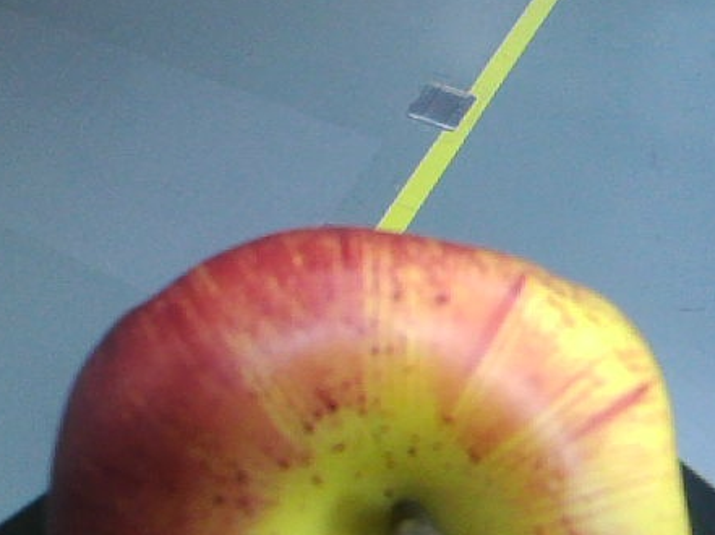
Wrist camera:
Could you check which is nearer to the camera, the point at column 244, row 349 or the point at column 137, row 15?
point at column 244, row 349

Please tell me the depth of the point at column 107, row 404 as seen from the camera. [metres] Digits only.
0.09

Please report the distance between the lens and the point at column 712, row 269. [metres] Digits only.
1.42

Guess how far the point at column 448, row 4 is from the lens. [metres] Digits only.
1.92

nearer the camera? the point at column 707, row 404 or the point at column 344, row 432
point at column 344, row 432

